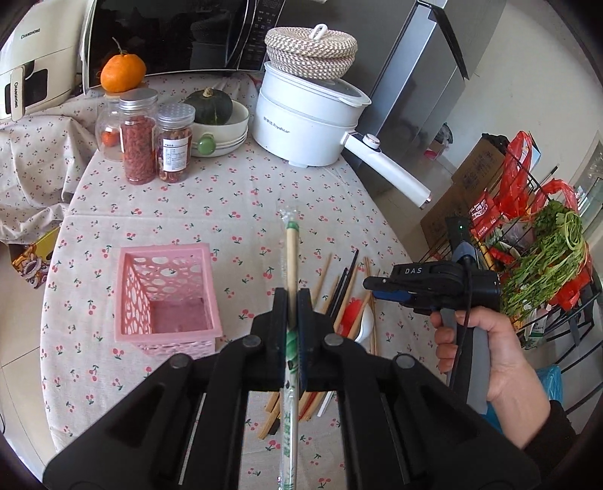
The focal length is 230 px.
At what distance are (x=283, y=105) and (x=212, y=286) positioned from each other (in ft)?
1.14

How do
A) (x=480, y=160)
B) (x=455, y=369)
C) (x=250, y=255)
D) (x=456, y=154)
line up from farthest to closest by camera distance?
(x=456, y=154), (x=480, y=160), (x=250, y=255), (x=455, y=369)

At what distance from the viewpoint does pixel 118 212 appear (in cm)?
26.6

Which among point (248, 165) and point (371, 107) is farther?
point (371, 107)

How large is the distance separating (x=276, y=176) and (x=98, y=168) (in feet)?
1.12

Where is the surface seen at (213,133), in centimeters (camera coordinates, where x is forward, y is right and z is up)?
(34.6, -13.1, 17.4)

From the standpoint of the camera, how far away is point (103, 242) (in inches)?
9.08

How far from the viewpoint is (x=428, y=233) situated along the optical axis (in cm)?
103.0

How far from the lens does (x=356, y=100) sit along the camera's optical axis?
35.0 cm

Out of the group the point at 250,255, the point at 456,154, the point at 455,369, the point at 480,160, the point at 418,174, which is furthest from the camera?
the point at 456,154

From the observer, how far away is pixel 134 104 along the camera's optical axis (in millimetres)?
210

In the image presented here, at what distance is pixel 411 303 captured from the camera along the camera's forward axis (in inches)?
10.23

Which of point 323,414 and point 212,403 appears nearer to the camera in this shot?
point 212,403

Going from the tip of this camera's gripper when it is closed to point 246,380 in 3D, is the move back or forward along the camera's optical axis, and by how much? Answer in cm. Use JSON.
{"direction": "back", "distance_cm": 6.5}

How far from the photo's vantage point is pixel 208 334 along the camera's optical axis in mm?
133

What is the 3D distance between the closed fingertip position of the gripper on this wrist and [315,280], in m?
0.18

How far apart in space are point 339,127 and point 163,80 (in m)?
0.42

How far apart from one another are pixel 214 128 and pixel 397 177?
0.34 metres

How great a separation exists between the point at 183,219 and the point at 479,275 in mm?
359

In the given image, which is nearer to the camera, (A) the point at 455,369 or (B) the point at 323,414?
(A) the point at 455,369

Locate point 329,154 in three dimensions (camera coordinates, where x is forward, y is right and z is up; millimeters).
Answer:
(455, 80, 171)

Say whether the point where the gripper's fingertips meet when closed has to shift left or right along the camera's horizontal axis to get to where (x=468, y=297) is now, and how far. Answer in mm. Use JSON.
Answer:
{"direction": "right", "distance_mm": 156}

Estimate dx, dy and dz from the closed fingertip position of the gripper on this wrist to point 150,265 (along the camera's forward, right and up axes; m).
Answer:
(0.038, -0.118, 0.011)

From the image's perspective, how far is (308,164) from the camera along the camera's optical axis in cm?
46.0

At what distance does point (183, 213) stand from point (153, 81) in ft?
1.20

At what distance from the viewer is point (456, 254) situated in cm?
19.4

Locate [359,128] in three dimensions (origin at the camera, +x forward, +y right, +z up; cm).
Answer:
(56.8, 18.6, 29.8)
